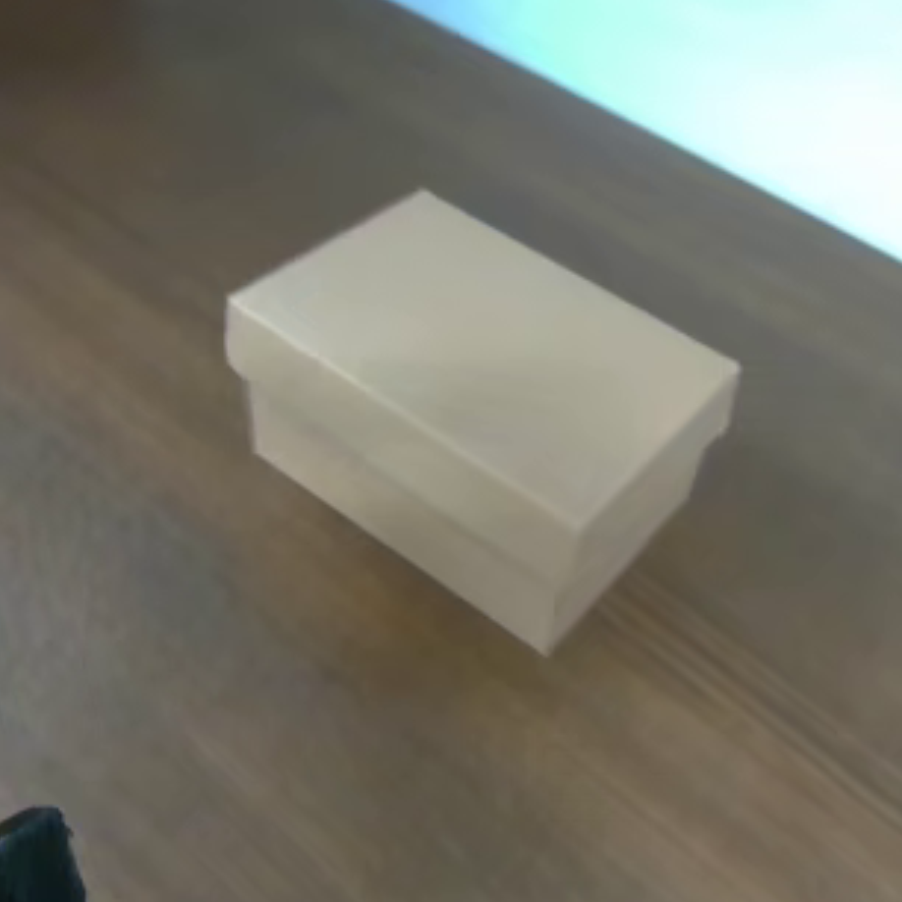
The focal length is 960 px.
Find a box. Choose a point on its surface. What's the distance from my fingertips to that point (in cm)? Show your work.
Where the fingertips would meet: at (543, 858), depth ≈ 9.5 cm
Box: at (499, 417), depth ≈ 40.7 cm
Ahead = object depth - fingertip depth = 40.7 - 9.5 = 31.2 cm
Right of the fingertips ≈ -1.9 cm
Down from the fingertips ≈ -7.3 cm
Distance = √(ahead² + right² + down²) = √(31.2² + (-1.9)² + (-7.3)²) = 32.1 cm
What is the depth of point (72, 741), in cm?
39.6
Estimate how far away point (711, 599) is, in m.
0.491
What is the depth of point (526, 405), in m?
0.414
